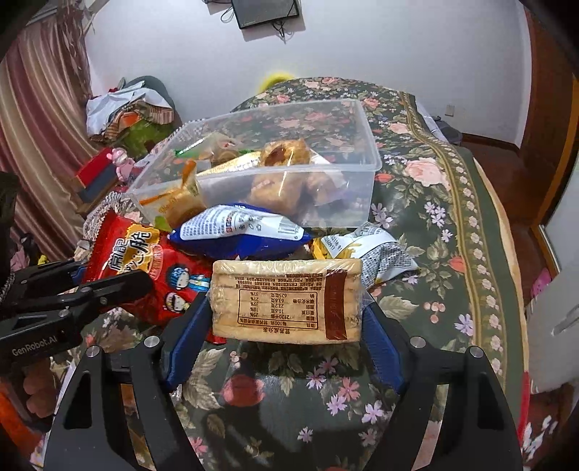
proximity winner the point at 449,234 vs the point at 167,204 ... the point at 167,204
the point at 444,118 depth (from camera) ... 118.6cm
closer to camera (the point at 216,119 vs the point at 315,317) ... the point at 315,317
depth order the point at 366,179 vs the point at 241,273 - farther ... the point at 366,179
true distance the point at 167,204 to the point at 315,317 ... 13.1cm
